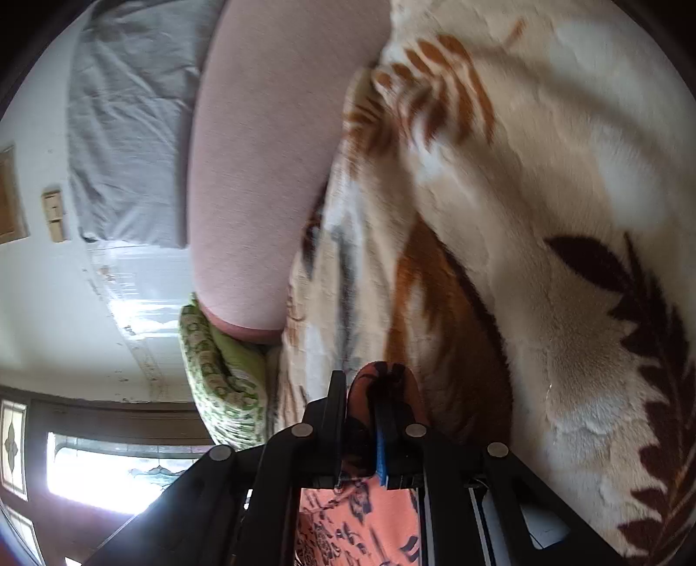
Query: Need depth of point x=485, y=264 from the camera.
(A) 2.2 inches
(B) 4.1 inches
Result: (B)
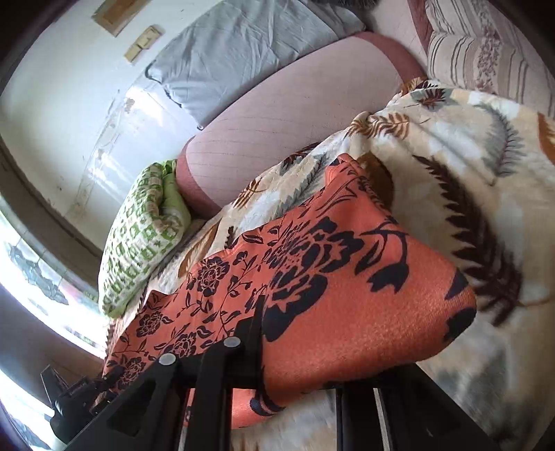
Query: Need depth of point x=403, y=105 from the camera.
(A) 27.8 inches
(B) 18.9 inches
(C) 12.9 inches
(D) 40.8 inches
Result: (C)
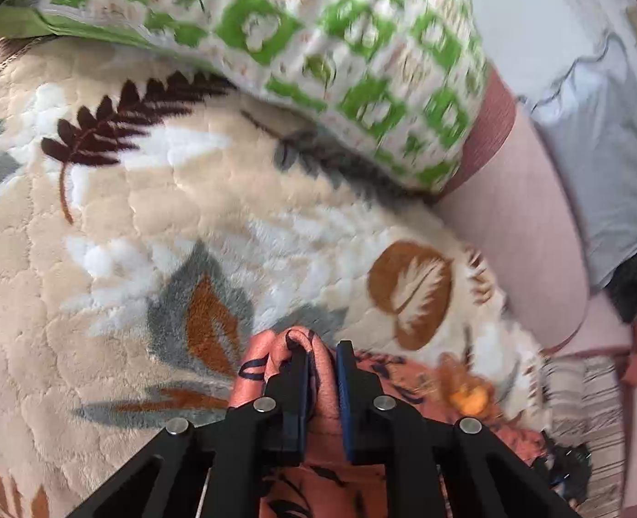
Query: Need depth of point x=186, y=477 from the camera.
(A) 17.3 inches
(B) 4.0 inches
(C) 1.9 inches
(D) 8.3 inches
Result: (C)
